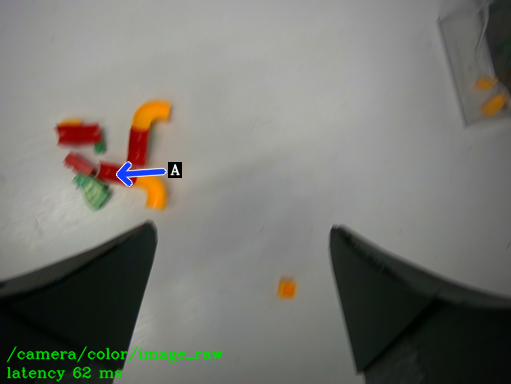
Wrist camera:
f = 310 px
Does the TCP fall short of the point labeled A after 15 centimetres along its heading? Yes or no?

No

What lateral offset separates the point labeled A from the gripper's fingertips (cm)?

Looks like 12 centimetres to the left.

